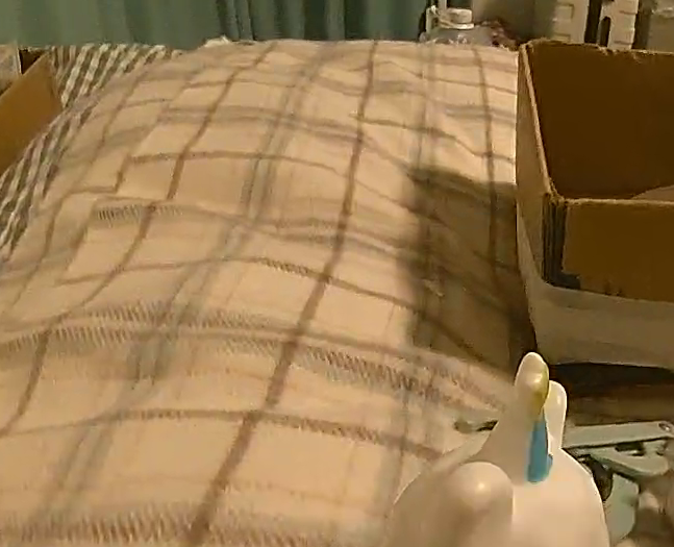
**Find the real distance, not the image one, between the spot at pixel (494, 15) and the spot at pixel (546, 352). In cm, please.**
In the real scene, the spot at pixel (494, 15) and the spot at pixel (546, 352) are separated by 226.8 centimeters, point to point.

**Estimate the real-world distance between the spot at pixel (134, 97) and the spot at pixel (395, 172). In cm, please.**
The spot at pixel (134, 97) and the spot at pixel (395, 172) sit about 19.5 centimeters from each other.

**Is the spot at pixel (134, 97) nearer than 31 centimeters to the camera or not? Answer yes or no.**
no

**Which is farther out, the spot at pixel (494, 15) or the spot at pixel (202, 371)?**
Between the spot at pixel (202, 371) and the spot at pixel (494, 15), the one that lies farther from the camera is the spot at pixel (494, 15).

**Guess how far the spot at pixel (395, 172) is from the lens. In cm, please.**
From the look of it, the spot at pixel (395, 172) is 37.5 centimeters from the camera.

**How much more remote from the camera is the spot at pixel (239, 198) than the spot at pixel (190, 334), in cm?**
Relative to the camera, the spot at pixel (239, 198) is deeper than the spot at pixel (190, 334) by 10.1 centimeters.

**What distance is there between the spot at pixel (239, 198) and the spot at pixel (190, 334), in cm?**
The distance of the spot at pixel (239, 198) from the spot at pixel (190, 334) is about 11.7 centimeters.

**How far is the spot at pixel (546, 352) from me, looking through this camera, in cm?**
The scene depth at the spot at pixel (546, 352) is 27.0 centimeters.

